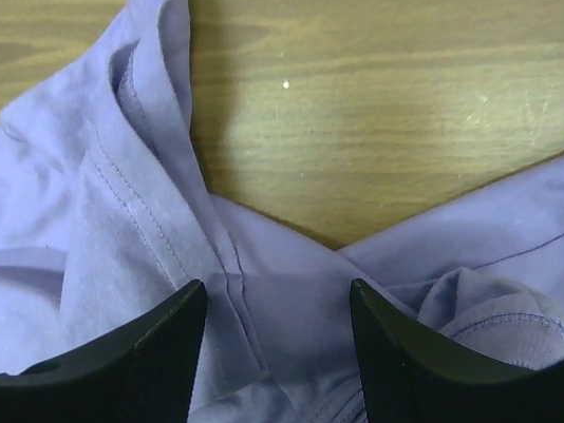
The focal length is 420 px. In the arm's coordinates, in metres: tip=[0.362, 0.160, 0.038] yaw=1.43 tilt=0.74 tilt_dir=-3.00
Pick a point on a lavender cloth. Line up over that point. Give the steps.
Lavender cloth: at (86, 215)
Spot straight below the gripper: (280, 284)
Gap right in the picture ≈ -0.063 m
Gap up in the picture ≈ 0.027 m
Picture right, in the arm's axes = (cos(yaw), sin(yaw)) = (cos(1.43), sin(1.43)) = (0.140, 0.990)
Picture up, in the arm's axes = (-sin(yaw), cos(yaw)) = (-0.990, 0.140)
Move = gap right * picture right + gap up * picture up = -0.063 * (0.140, 0.990) + 0.027 * (-0.990, 0.140) = (-0.036, -0.059) m
Goal = tip + move = (0.362, 0.160) + (-0.036, -0.059) = (0.326, 0.101) m
Length of the move = sqrt((-0.036)^2 + (-0.059)^2) = 0.069 m
Lined up before moving (within 0.02 m)? 0.069 >= 0.02, so no
